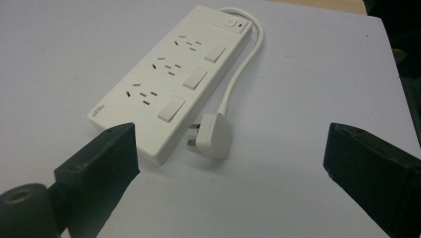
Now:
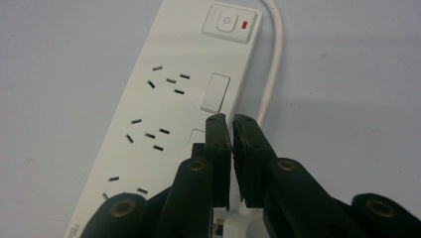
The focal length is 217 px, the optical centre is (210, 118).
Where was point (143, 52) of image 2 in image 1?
[176, 28]
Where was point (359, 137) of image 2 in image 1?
[303, 101]
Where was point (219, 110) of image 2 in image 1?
[215, 61]
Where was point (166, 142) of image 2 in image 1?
[177, 71]
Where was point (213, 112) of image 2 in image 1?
[211, 61]
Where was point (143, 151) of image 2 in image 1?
[161, 73]
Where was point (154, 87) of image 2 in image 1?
[177, 45]
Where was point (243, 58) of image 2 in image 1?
[236, 40]
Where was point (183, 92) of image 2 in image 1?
[195, 50]
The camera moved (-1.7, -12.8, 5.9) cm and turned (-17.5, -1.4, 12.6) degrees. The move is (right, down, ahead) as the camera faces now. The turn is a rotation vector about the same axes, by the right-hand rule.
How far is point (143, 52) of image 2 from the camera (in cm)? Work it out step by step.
Match in image 1: (176, 28)
Lens distortion: small
Without the rotation = (176, 28) rotated by (17.5, 1.4, -12.6) degrees = (145, -51)
Parallax in y = -51 - 52 = -103 px
Pixels from centre = -51 - 118 = -169 px
Depth = (focal length * move down - pixels from centre * move ahead) / parallax = (217 * (-12.8) - (-169) * 5.9) / (-103) = (-2777.6 - (-997.1)) / (-103) = -1780.5 / (-103) = 17.3 cm
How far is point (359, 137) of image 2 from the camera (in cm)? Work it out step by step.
Match in image 1: (303, 101)
Lens distortion: small
Without the rotation = (303, 101) rotated by (17.5, 1.4, -12.6) degrees = (304, 7)
Parallax in y = 7 - 137 = -130 px
Pixels from centre = 7 - 118 = -111 px
Depth = (focal length * move down - pixels from centre * move ahead) / parallax = (217 * (-12.8) - (-111) * 5.9) / (-130) = (-2777.6 - (-654.9)) / (-130) = -2122.7 / (-130) = 16.3 cm
